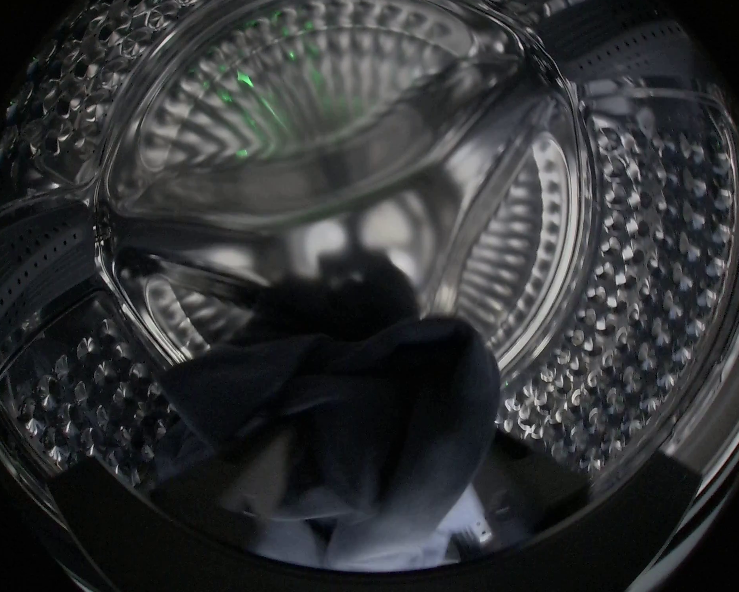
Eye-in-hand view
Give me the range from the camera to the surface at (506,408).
Approx. 21.1 cm.

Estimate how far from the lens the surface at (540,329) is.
Approx. 21.8 cm.

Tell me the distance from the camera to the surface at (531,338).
Approx. 22.4 cm.

